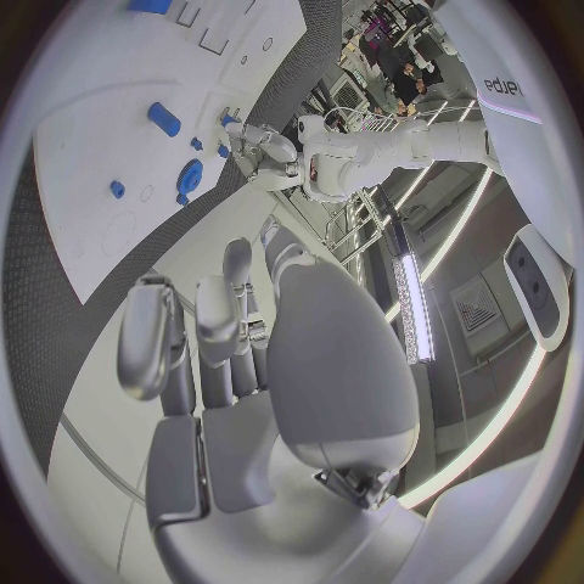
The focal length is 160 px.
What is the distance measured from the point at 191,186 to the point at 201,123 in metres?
0.106

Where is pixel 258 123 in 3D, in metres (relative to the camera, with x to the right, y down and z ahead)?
(-0.076, -0.375, 0.361)

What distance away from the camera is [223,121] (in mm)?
210

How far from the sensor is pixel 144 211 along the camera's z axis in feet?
0.637

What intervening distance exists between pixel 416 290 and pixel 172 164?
2.512ft

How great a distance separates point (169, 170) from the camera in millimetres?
197

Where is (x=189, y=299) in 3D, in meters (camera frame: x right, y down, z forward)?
(-0.633, 0.039, 0.971)

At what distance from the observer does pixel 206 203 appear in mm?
447

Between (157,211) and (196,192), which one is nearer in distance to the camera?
(157,211)

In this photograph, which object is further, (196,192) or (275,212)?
(275,212)

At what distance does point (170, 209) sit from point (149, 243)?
0.074m

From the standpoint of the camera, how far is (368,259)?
2820 mm

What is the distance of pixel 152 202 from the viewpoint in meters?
0.204

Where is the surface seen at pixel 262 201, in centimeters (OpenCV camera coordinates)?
(-19.4, -60.1, 126.9)

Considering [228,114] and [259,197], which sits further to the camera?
[259,197]

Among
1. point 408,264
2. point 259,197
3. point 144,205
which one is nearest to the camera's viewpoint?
point 144,205

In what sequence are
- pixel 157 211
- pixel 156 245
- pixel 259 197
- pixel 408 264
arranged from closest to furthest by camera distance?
pixel 157 211, pixel 156 245, pixel 408 264, pixel 259 197

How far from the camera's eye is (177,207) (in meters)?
0.291

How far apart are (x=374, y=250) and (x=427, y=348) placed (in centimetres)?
273.0

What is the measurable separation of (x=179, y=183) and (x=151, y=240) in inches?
4.64

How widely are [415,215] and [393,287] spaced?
1.410m

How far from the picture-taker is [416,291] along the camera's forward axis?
1.681ft

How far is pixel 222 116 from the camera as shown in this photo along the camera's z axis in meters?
0.204
